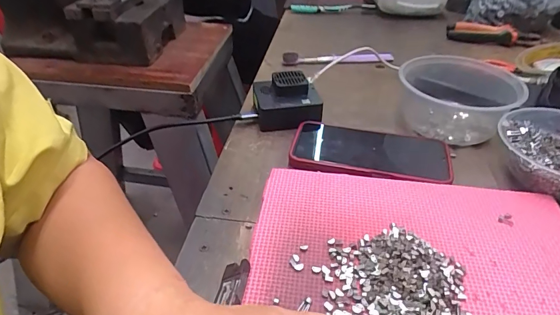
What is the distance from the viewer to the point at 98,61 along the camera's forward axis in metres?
0.699

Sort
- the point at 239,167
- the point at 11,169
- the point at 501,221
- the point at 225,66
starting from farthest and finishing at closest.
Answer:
1. the point at 225,66
2. the point at 239,167
3. the point at 501,221
4. the point at 11,169

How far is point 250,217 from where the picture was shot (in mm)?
356

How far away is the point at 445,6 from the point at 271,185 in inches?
27.52

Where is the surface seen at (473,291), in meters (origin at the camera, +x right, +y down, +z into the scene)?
(0.141, 0.097, 0.283)

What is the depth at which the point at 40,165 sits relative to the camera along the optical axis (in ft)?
0.835

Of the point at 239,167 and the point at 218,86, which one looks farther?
the point at 218,86

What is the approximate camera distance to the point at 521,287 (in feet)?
0.940

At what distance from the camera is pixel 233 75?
3.025 feet

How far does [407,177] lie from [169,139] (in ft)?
1.499

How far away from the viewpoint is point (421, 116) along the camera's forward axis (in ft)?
1.669

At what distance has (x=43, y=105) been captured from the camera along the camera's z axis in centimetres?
27.8

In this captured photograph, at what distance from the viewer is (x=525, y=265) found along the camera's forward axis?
0.301m

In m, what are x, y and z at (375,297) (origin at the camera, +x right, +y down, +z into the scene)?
(0.067, 0.098, 0.273)

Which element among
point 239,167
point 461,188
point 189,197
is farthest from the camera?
point 189,197

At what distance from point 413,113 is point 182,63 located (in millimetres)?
440

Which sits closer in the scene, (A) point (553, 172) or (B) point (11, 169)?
(B) point (11, 169)

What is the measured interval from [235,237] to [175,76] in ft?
1.399

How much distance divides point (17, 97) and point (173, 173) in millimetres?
482

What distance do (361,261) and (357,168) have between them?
0.120 meters

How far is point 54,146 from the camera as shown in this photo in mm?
260

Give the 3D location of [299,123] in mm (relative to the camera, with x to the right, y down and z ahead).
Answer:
(23, -40, 464)

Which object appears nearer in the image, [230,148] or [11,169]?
[11,169]
